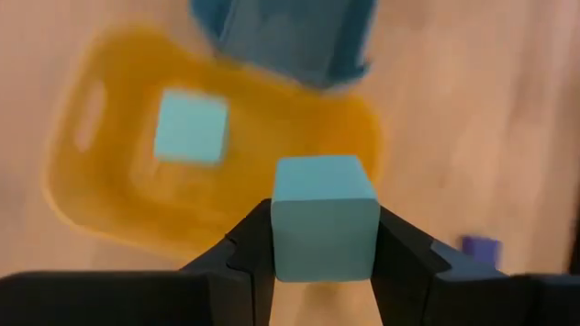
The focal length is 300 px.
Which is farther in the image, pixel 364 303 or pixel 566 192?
pixel 566 192

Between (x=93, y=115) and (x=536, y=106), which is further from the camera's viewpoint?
(x=536, y=106)

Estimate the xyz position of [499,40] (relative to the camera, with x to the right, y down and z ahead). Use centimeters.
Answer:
(20.9, -12.2, 29.1)

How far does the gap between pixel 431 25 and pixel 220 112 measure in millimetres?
237

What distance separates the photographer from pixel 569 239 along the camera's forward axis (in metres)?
0.301

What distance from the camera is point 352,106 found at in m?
0.208

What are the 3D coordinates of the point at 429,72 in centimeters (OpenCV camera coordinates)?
(13.2, -8.7, 28.0)

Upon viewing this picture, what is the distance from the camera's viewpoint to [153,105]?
0.698 feet

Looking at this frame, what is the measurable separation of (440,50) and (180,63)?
0.789 feet

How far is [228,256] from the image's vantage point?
2.57 inches

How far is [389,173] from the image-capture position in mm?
262

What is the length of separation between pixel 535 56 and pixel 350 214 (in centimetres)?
33.6

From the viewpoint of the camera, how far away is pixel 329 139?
0.729 feet

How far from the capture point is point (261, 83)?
21.4cm

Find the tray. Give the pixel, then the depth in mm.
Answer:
[117, 218], 180 mm

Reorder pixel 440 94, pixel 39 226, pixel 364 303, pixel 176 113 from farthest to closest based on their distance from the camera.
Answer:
1. pixel 440 94
2. pixel 364 303
3. pixel 39 226
4. pixel 176 113

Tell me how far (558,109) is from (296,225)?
1.170ft

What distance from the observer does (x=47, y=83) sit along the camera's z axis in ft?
0.655
